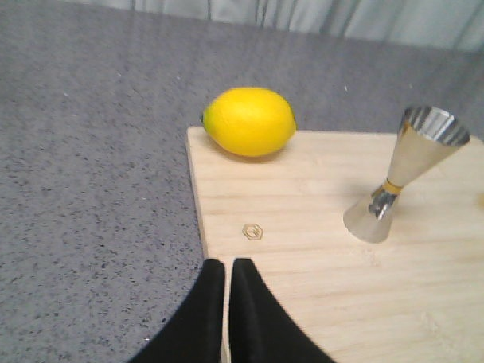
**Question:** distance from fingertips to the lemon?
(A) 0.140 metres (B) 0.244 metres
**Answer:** (B)

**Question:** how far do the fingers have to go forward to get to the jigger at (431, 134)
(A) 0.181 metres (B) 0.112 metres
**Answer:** (A)

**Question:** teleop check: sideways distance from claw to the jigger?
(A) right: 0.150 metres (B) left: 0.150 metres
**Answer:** (A)

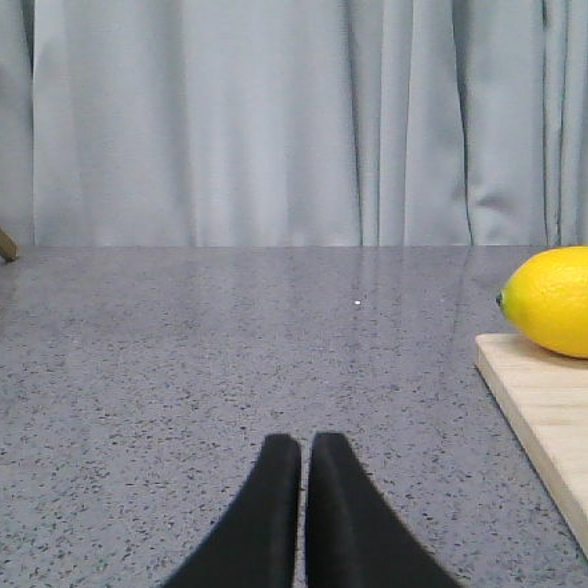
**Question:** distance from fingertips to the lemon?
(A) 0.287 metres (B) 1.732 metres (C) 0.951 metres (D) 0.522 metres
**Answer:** (A)

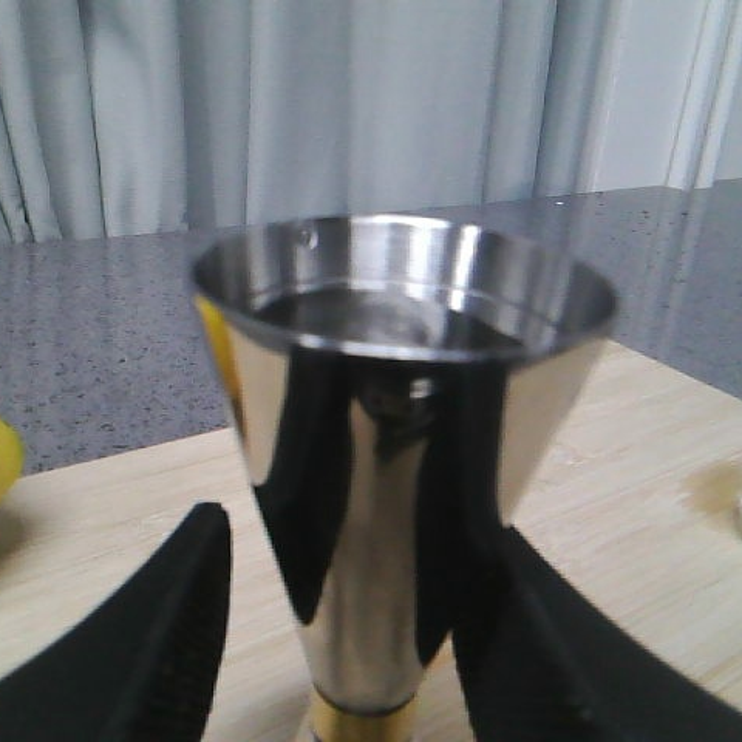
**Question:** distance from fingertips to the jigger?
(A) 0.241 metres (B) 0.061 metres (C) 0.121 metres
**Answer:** (B)

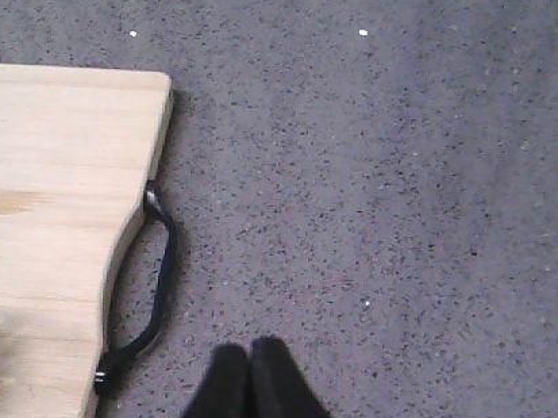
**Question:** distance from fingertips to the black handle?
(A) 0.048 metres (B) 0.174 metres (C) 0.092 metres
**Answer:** (B)

